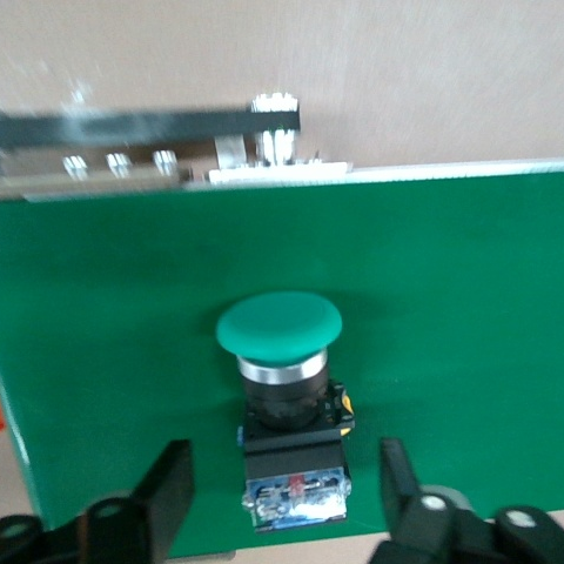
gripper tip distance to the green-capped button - 2.1 inches.
